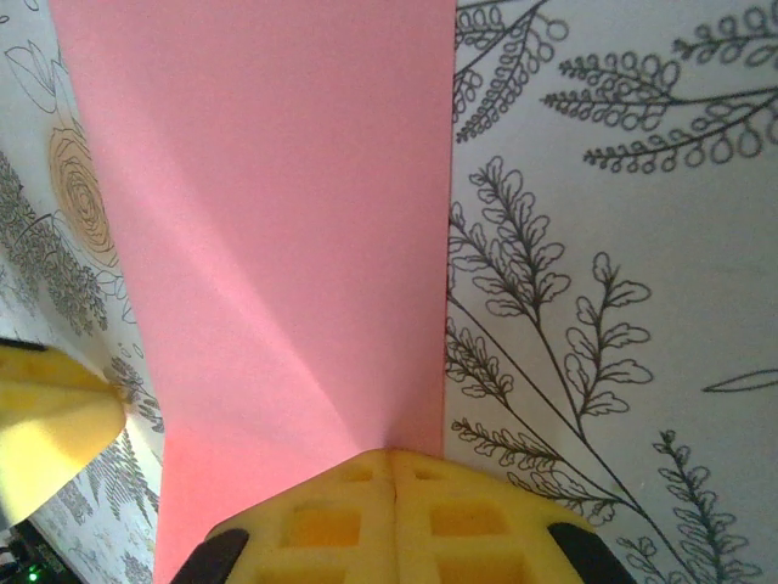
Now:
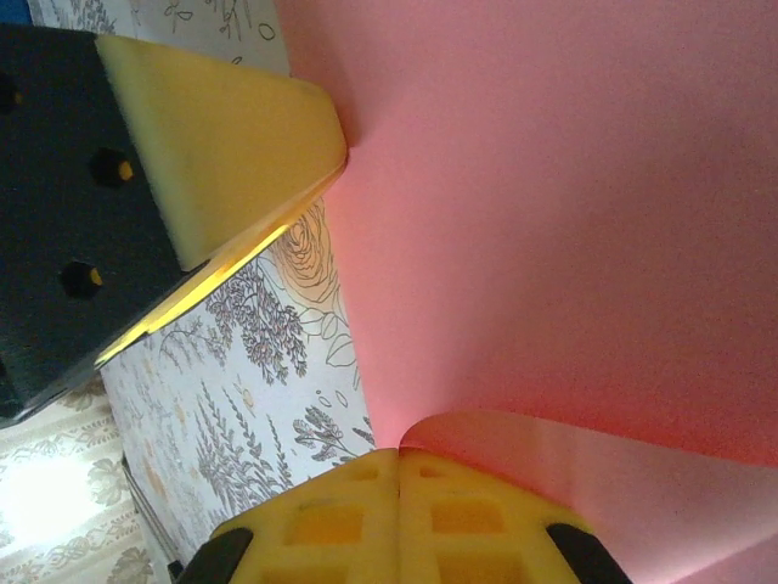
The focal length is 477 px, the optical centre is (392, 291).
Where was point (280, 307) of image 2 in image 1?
[78, 266]
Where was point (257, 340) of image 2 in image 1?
[62, 294]
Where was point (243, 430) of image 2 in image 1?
hidden
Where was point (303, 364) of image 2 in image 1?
[104, 319]
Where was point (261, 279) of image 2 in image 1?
[59, 238]
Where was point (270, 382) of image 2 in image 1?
[78, 333]
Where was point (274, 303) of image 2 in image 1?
[72, 262]
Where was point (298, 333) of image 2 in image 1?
[97, 292]
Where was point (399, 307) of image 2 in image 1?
[169, 279]
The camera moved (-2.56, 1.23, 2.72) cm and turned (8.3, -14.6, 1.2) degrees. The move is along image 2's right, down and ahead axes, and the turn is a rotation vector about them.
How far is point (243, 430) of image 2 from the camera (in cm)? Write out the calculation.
Match in image 1: hidden, so can't triangulate
Depth by eye ≈ 20.2 cm
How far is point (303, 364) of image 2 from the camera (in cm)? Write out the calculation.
Match in image 1: (104, 319)
Lens distortion: small
Corrected for the turn = (104, 319) rotated by (-8.3, 14.6, -1.2) degrees = (248, 387)
Shift in x = 248 - 303 = -55 px
Pixels from centre = 248 - 392 = -144 px
Depth = (focal length · move right - pixels from centre · move ahead) / shift = (477 · (-2.56) - (-144) · 2.72) / (-55) = (-1221.12 - (-391.68)) / (-55) = -829.44 / (-55) = 15.1 cm
